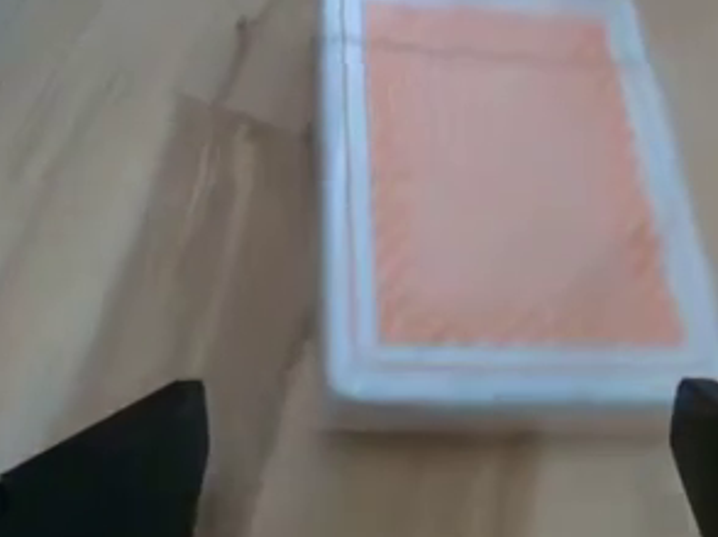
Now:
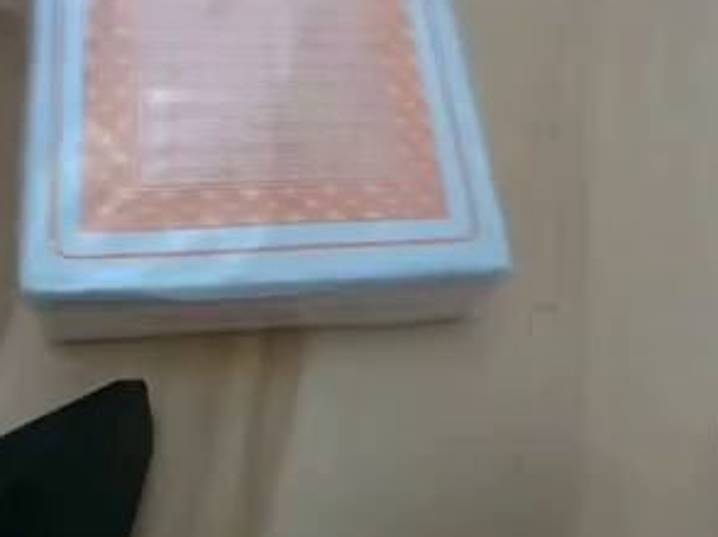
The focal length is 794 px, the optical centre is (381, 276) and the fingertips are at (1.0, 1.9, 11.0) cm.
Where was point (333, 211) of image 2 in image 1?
[582, 336]
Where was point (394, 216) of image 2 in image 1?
[635, 343]
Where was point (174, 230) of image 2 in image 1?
[453, 349]
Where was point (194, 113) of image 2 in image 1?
[462, 242]
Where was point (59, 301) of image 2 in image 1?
[360, 406]
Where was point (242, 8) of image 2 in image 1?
[496, 147]
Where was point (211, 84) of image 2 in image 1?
[474, 216]
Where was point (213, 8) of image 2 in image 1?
[472, 146]
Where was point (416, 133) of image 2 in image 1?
[650, 268]
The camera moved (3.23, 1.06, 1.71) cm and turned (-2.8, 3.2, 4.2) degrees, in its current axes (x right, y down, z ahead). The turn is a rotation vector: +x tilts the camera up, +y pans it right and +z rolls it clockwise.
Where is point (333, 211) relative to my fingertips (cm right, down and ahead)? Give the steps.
Same point in image 1: (582, 336)
Lens distortion: small
With the camera's turn undone = (582, 336) rotated by (2.8, -3.2, -4.2) degrees = (537, 284)
Shift in x = 537 - 333 = 204 px
Pixels from centre = 537 - 381 = 156 px
Depth = (focal length × move right - pixels from centre × move ahead) / shift = (794 × 3.23 - 156 × 1.71) / 204 = (2564.62 - 266.76) / 204 = 2297.86 / 204 = 11.3 cm
Right of the camera = (x - centre x) × depth / focal length = (333 - 381) × 11.3 / 794 = -0.7 cm
Down from the camera = (y - centre y) × depth / focal length = (211 - 276) × 11.3 / 794 = -0.9 cm
Offset = (right, down, depth) - fingertips = (-0.7, -0.9, 11.3) - (1.0, 1.9, 11.0) = (-1.7, -2.8, 0.3) cm
Is that point where the fingertips would close? no
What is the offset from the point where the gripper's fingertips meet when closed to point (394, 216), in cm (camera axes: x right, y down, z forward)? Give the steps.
Same point in image 1: (635, 343)
Lens distortion: small
With the camera's turn undone = (635, 343) rotated by (2.8, -3.2, -4.2) degrees = (589, 287)
Shift in x = 589 - 394 = 195 px
Pixels from centre = 589 - 381 = 208 px
Depth = (focal length × move right - pixels from centre × move ahead) / shift = (794 × 3.23 - 208 × 1.71) / 195 = (2564.62 - 355.68) / 195 = 2208.94 / 195 = 11.3 cm
Right of the camera = (x - centre x) × depth / focal length = (394 - 381) × 11.3 / 794 = 0.2 cm
Down from the camera = (y - centre y) × depth / focal length = (216 - 276) × 11.3 / 794 = -0.9 cm
Offset = (right, down, depth) - fingertips = (0.2, -0.9, 11.3) - (1.0, 1.9, 11.0) = (-0.8, -2.8, 0.3) cm
Is that point where the fingertips would close? no
